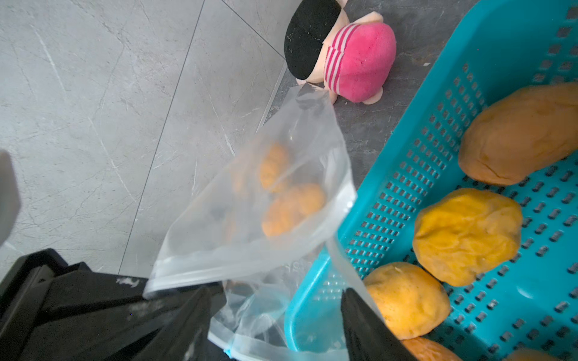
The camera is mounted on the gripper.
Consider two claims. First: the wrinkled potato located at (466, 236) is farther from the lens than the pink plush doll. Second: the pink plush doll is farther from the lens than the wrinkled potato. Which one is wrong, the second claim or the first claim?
the first claim

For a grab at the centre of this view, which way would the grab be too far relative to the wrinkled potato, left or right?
left

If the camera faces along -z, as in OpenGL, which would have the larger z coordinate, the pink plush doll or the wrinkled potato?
the wrinkled potato

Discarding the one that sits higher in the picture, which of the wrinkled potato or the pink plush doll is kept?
the wrinkled potato

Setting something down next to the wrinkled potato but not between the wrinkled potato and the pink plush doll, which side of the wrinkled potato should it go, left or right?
right

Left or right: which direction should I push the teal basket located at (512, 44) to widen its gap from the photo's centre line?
right

